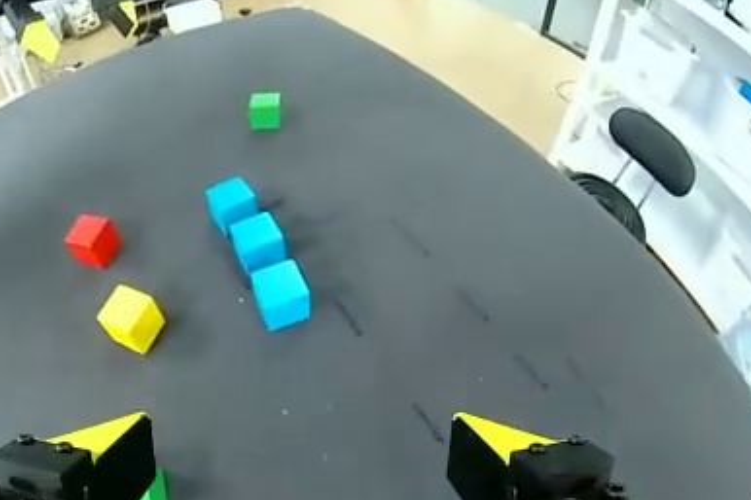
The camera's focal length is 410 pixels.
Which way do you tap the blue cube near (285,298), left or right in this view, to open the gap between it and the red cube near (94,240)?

Right.

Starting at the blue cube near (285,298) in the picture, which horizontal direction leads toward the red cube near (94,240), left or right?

Left.

